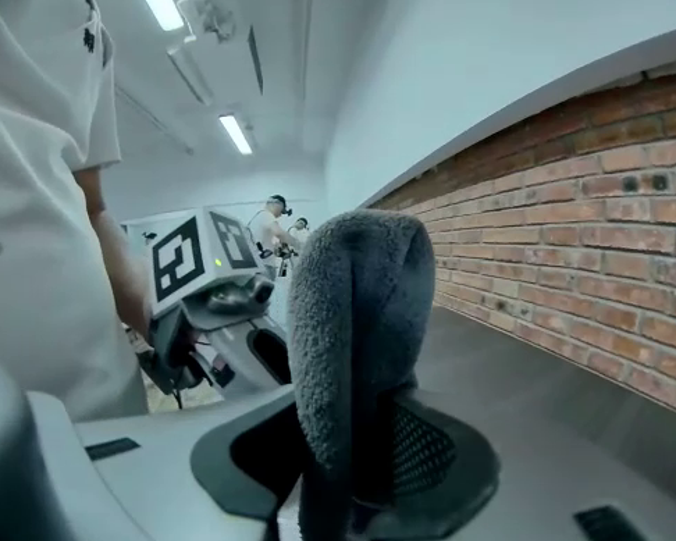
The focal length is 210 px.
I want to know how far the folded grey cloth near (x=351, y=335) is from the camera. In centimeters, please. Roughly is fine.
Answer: Estimated at 8 centimeters.
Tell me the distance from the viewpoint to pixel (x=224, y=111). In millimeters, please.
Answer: Roughly 2775 millimeters.
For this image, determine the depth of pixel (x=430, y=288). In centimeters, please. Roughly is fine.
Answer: About 9 centimeters.
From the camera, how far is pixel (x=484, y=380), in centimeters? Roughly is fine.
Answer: I'd estimate 39 centimeters.
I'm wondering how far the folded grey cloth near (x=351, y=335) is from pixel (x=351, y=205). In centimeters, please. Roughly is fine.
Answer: Just about 235 centimeters.
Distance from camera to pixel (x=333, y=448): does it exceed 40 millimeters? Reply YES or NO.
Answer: YES
